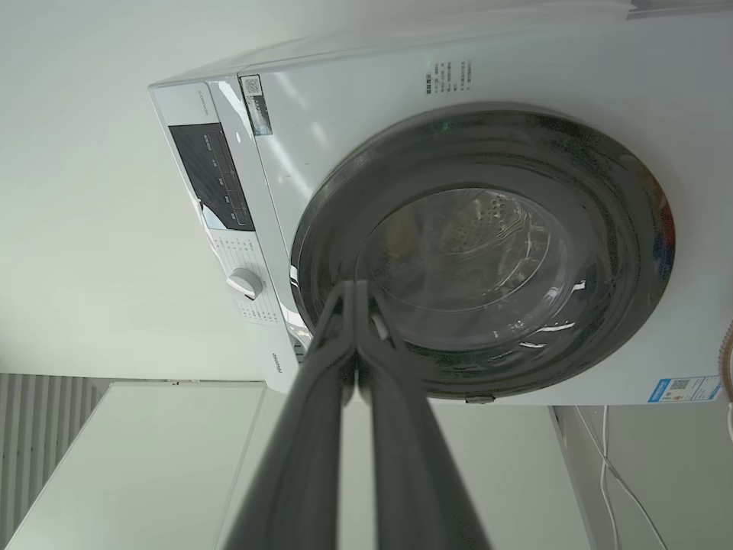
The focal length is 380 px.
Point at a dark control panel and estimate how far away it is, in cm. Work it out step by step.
Position in the image: (211, 176)
Edge pixels: (194, 123), (229, 229)
Apparent span = √((229 − 194)² + (229 − 123)²) = 112 px
Actual span ≈ 14.8 cm
Depth = focal length × actual span ÷ apparent span = 380 × 14.8 ÷ 112 = 50.2 cm
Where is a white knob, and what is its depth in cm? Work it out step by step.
Position in the image: (243, 282)
Edge pixels: (231, 271), (261, 293)
Apparent span = √((261 − 231)² + (293 − 271)²) = 37 px
Actual span ≈ 5.6 cm
Depth = focal length × actual span ÷ apparent span = 380 × 5.6 ÷ 37 = 57.5 cm
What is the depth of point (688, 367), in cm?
59.9
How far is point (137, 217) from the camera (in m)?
1.266
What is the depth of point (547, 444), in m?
1.336
